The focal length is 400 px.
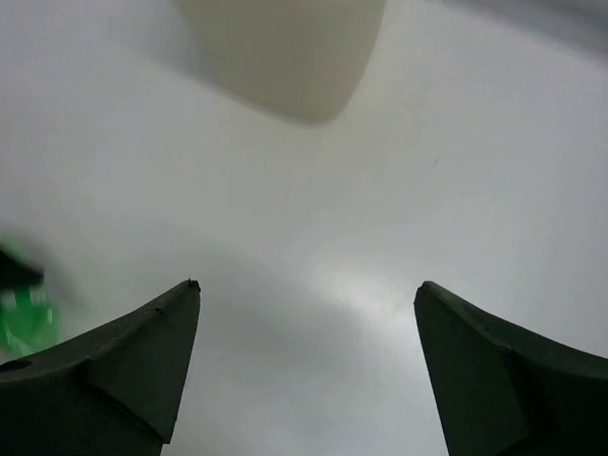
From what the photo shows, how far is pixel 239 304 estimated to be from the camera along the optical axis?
472mm

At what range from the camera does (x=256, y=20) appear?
1.037 ft

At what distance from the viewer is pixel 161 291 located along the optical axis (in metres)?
0.480

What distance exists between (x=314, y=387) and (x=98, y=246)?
1.024 feet

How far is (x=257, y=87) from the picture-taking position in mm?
427

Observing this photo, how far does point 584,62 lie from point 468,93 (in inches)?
6.62

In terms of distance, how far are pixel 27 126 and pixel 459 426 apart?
24.55 inches

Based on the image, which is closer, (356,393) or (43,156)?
(356,393)

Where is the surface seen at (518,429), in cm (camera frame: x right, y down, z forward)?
(4.1, 3.9, 7.4)

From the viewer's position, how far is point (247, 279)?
1.568 feet

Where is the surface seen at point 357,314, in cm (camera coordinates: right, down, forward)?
(6.2, 10.1, 46.3)

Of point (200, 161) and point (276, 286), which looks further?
point (200, 161)

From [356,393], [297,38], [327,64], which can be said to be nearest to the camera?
[297,38]

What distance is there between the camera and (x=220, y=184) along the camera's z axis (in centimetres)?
50.5

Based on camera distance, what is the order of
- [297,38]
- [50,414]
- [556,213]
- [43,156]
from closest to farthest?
[50,414], [297,38], [556,213], [43,156]

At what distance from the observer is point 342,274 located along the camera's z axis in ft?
1.554

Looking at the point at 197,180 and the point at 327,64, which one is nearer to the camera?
the point at 327,64

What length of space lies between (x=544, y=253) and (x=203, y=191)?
1.390 feet

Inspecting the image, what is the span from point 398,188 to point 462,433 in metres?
0.409

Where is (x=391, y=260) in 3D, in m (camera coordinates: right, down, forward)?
(0.105, 0.039, 0.474)

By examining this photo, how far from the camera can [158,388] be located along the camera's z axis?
4.29 inches

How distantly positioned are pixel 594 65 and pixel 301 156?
0.414 metres

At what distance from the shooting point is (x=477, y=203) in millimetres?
484
